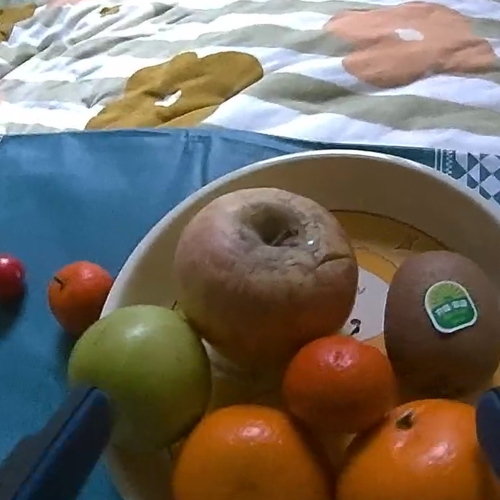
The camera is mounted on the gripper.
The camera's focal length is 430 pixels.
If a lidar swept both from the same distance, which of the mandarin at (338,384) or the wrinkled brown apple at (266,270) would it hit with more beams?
the wrinkled brown apple
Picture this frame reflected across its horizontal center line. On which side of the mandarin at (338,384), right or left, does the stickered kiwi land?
right
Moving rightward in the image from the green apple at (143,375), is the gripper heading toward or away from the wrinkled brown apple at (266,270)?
toward
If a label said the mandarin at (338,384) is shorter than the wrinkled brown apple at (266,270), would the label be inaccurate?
no
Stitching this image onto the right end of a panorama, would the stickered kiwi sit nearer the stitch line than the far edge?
no
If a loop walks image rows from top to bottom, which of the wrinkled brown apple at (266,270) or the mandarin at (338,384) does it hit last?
the mandarin
